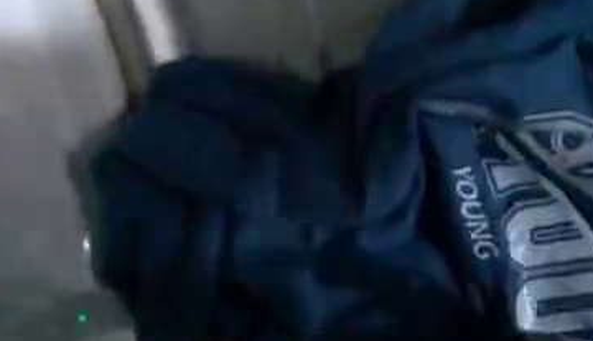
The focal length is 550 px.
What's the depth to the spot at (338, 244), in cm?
16.7 cm
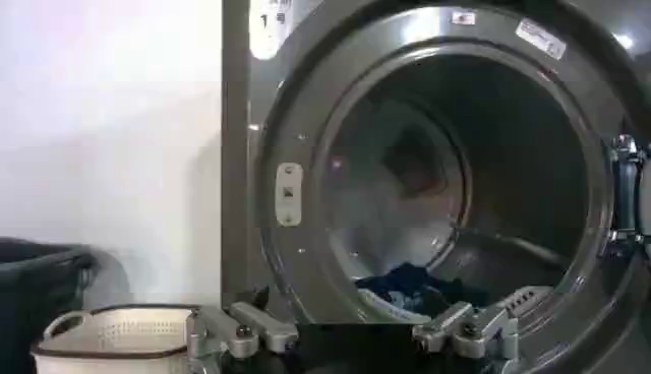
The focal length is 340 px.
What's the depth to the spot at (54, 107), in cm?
20.7 cm
